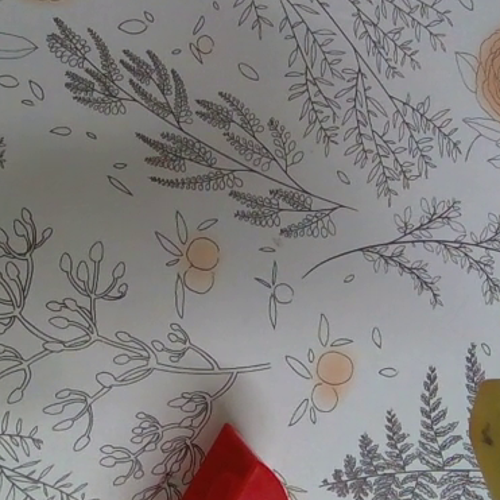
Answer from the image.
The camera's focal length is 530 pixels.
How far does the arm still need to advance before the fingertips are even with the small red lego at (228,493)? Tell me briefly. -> Around 22 mm forward.
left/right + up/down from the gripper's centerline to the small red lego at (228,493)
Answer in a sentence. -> Move 6 mm to the right and 52 mm down to align with the small red lego at (228,493).
